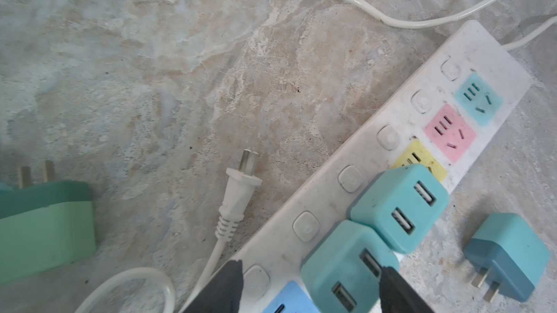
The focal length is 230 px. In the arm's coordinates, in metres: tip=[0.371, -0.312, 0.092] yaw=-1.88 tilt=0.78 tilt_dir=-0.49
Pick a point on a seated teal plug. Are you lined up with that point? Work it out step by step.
Seated teal plug: at (345, 278)
Where the gripper would land if it went straight down: (299, 248)
Offset right in the image: about 0.016 m
Offset up in the image: about -0.007 m
Image right, in the arm's axes = (cos(yaw), sin(yaw)) = (cos(-1.88), sin(-1.88)) = (-0.304, -0.953)
Image up, in the arm's axes = (-sin(yaw), cos(yaw)) = (0.953, -0.304)
Move = offset right * image right + offset up * image up = 0.016 * (-0.304, -0.953) + (-0.007) * (0.953, -0.304) = (-0.012, -0.013) m
Target = tip + move = (0.371, -0.312) + (-0.012, -0.013) = (0.359, -0.325) m
Length of the move = sqrt((-0.012)^2 + (-0.013)^2) = 0.018 m
Lined up (within 0.02 m)? 0.018 < 0.02, so yes
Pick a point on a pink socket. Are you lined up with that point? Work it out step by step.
Pink socket: at (450, 133)
Where the gripper would land if it went straight down: (299, 248)
Offset right in the image: about 0.114 m
Offset up in the image: about 0.073 m
Image right, in the arm's axes = (cos(yaw), sin(yaw)) = (cos(-1.88), sin(-1.88)) = (-0.304, -0.953)
Image up, in the arm's axes = (-sin(yaw), cos(yaw)) = (0.953, -0.304)
Move = offset right * image right + offset up * image up = 0.114 * (-0.304, -0.953) + 0.073 * (0.953, -0.304) = (0.035, -0.131) m
Target = tip + move = (0.371, -0.312) + (0.035, -0.131) = (0.406, -0.443) m
Length of the move = sqrt(0.035^2 + (-0.131)^2) = 0.136 m
Lined up (within 0.02 m)? 0.136 >= 0.02, so no
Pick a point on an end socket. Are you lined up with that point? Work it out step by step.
End socket: at (477, 99)
Where the gripper would land if it went straight down: (299, 248)
Offset right in the image: about 0.143 m
Offset up in the image: about 0.100 m
Image right, in the arm's axes = (cos(yaw), sin(yaw)) = (cos(-1.88), sin(-1.88)) = (-0.304, -0.953)
Image up, in the arm's axes = (-sin(yaw), cos(yaw)) = (0.953, -0.304)
Move = offset right * image right + offset up * image up = 0.143 * (-0.304, -0.953) + 0.100 * (0.953, -0.304) = (0.052, -0.167) m
Target = tip + move = (0.371, -0.312) + (0.052, -0.167) = (0.423, -0.479) m
Length of the move = sqrt(0.052^2 + (-0.167)^2) = 0.175 m
Lined up (within 0.02 m)? 0.175 >= 0.02, so no
